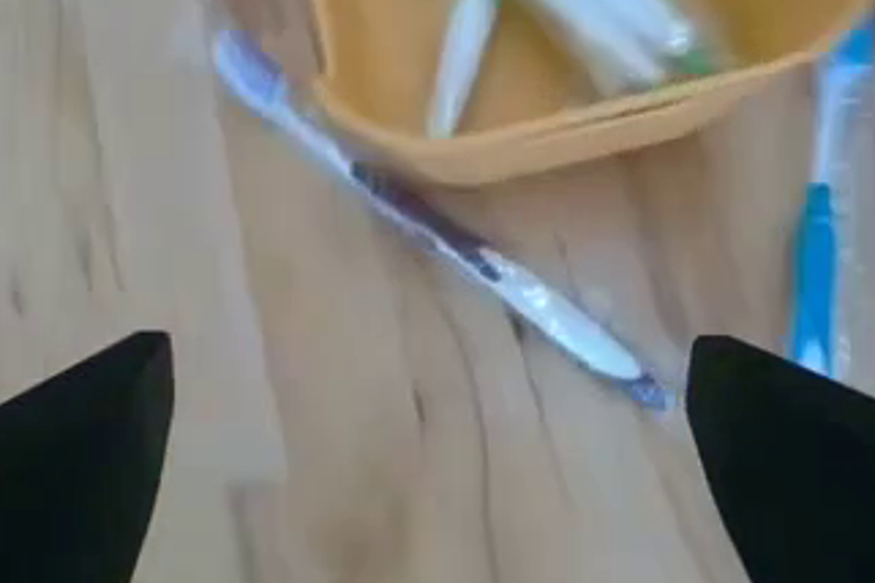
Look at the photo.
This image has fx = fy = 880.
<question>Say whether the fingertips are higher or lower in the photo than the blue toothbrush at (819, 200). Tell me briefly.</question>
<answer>The fingertips are lower in the photo.</answer>
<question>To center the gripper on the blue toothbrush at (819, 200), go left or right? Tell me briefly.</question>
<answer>Right, judging by the image.</answer>
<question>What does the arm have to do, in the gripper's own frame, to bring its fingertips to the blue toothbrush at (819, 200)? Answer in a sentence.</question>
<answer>Go 13.3 cm to the right, 3.2 cm down and 15.8 cm forward.</answer>
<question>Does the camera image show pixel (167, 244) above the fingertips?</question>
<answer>Yes.</answer>
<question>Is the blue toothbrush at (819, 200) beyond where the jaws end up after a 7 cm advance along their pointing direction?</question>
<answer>Yes</answer>
